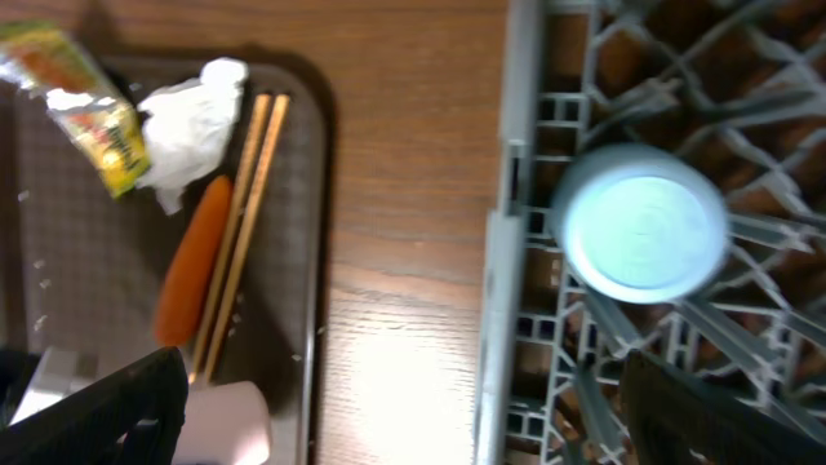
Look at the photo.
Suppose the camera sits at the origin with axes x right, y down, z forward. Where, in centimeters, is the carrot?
(-17.2, 5.9, 31.1)
